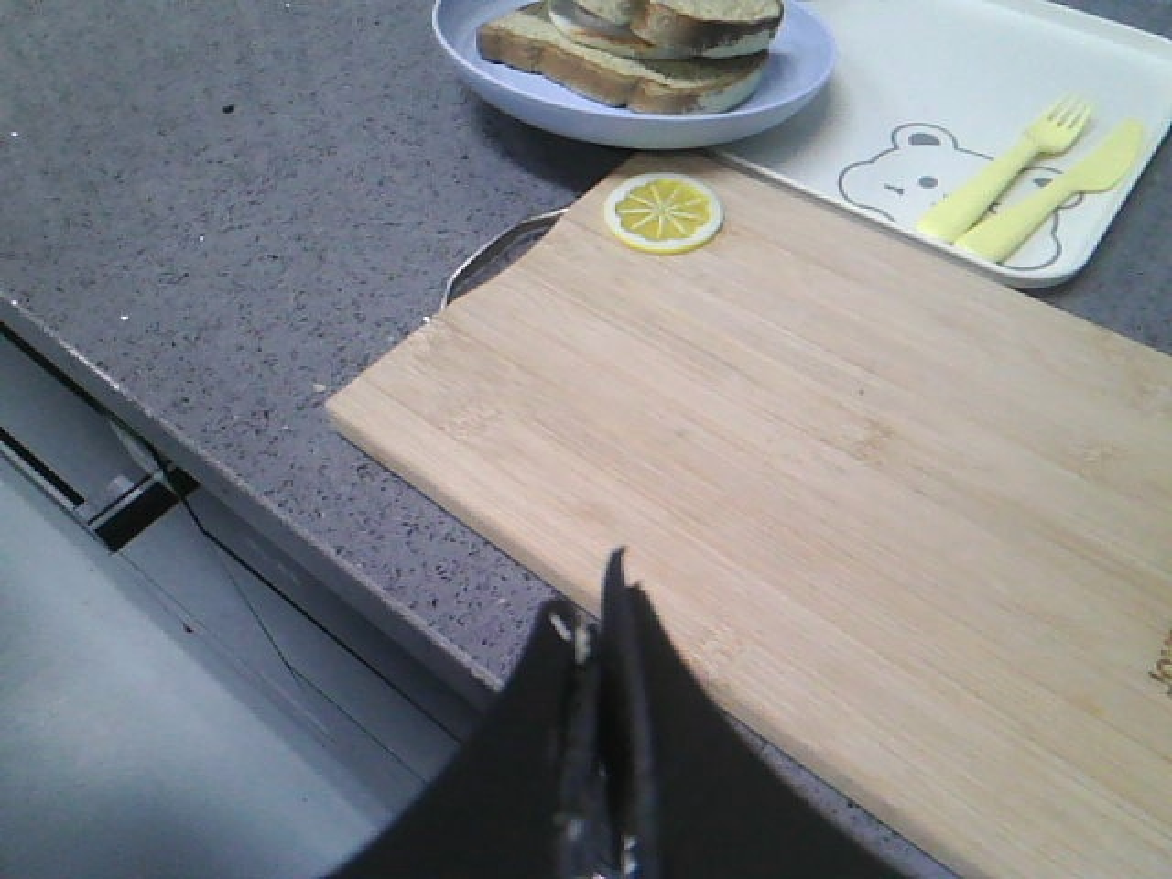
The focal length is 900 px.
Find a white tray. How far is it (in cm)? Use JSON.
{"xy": [938, 83], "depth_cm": 54.1}
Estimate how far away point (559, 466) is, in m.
0.349
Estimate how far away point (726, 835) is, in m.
0.065
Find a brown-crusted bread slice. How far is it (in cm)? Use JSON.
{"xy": [522, 41], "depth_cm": 49.9}
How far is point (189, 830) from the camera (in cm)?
106.5
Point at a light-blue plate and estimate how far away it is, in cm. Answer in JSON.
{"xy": [803, 50], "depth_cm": 51.9}
